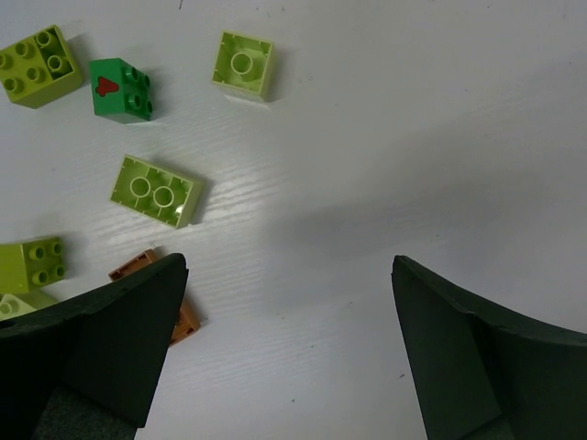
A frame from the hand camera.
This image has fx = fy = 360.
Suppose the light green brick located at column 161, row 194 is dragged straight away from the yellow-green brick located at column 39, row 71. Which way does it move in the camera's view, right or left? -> right
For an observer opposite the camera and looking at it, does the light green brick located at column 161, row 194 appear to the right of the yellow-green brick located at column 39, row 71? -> no
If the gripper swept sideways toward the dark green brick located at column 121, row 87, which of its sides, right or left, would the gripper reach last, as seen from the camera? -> left
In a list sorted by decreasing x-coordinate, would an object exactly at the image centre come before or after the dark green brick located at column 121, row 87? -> before
